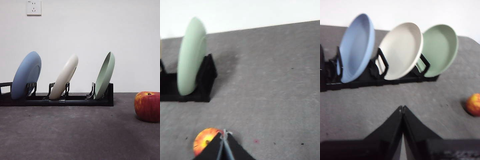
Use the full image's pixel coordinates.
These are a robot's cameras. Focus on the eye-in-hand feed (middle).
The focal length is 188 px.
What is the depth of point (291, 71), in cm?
52.5
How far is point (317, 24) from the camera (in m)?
0.676
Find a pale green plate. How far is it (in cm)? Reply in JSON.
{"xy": [191, 55], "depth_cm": 39.6}
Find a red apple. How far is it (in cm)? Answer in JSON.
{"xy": [203, 141], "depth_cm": 34.7}
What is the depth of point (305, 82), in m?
0.486
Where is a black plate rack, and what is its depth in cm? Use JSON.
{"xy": [196, 90], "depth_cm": 50.1}
